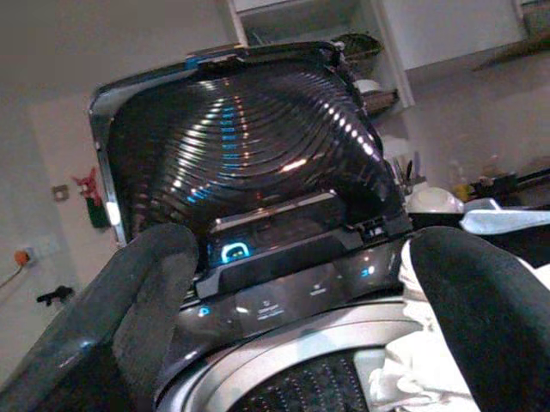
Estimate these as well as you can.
larger camera distance the surface at [296, 105] or the surface at [96, 278] = surface at [296, 105]
the surface at [345, 347] or the surface at [535, 298] nearer camera = surface at [535, 298]
measured depth of the surface at [233, 364] (inches) = 24
range the surface at [535, 298] to the surface at [296, 105] (inches) = 22
the surface at [415, 362] depth value (inches) = 9
the surface at [324, 320] z distance from camera (inches) = 27
